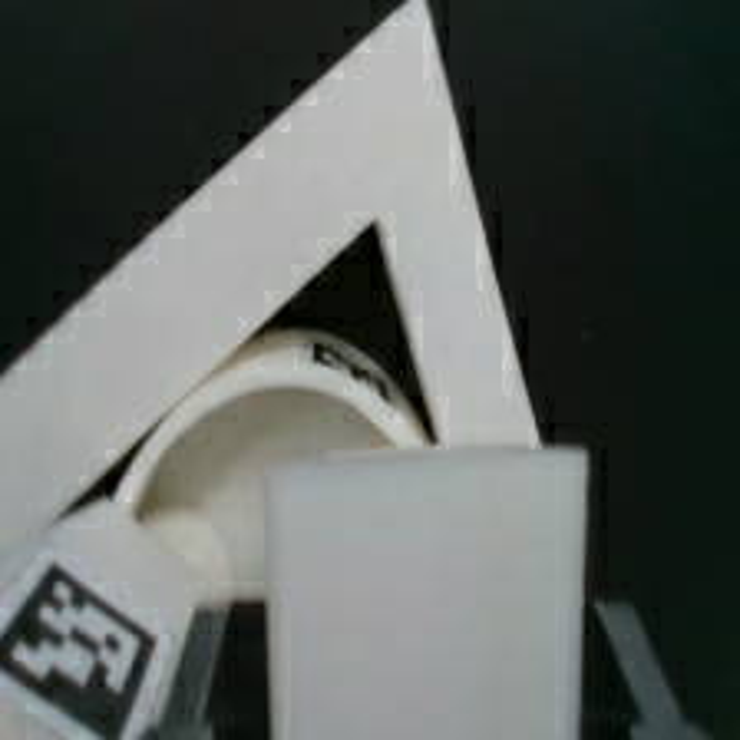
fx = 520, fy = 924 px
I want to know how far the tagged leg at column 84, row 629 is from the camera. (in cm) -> about 10.5 cm
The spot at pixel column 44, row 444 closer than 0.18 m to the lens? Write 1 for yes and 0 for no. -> 1
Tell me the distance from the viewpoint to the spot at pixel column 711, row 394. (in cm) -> about 15.5 cm
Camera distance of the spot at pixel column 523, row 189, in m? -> about 0.146 m
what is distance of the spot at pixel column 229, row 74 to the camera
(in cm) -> about 13.8 cm
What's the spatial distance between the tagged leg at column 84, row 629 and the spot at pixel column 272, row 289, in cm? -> about 5.4 cm
